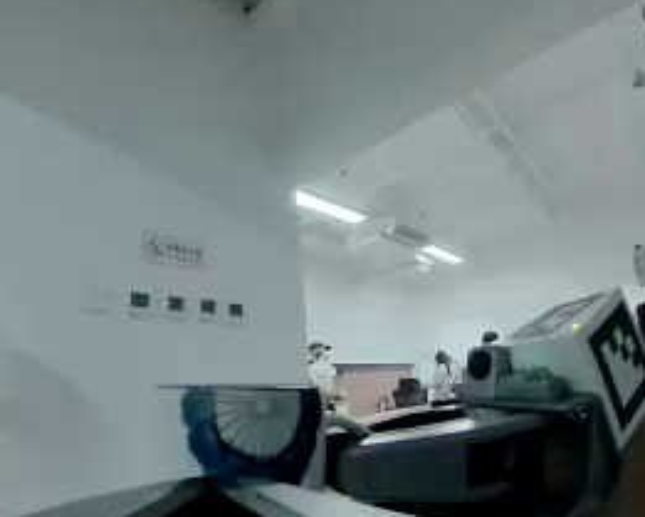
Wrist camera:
[request] Give the depth of the point at x=201, y=204 relative to the camera. [millimetres] Tell me briefly.
[reply] Maybe 1435 mm.
[request] So how far away from us is the point at x=159, y=162 in this picture, in millimetres? Tell me briefly.
[reply] Looks like 1343 mm.
[request] The point at x=28, y=102 and the point at x=159, y=162: distance, in millimetres? Answer in a sentence.
[reply] They're about 537 mm apart.
[request] How far away from the viewer does the point at x=28, y=102 sit, in millimetres? Tell me briefly.
[reply] Close to 997 mm.
[request] Give the depth of the point at x=443, y=162 relative to the camera. [millimetres] Tell me briefly.
[reply] Somewhere near 4309 mm.
[request] please estimate depth for the point at x=63, y=55
[millimetres] Tell me briefly.
[reply] About 1153 mm.
[request] Roughly how far is the point at x=201, y=204 from the point at x=63, y=55 in the actual scene, in millimetres? Tell me briefly.
[reply] Estimated: 834 mm.
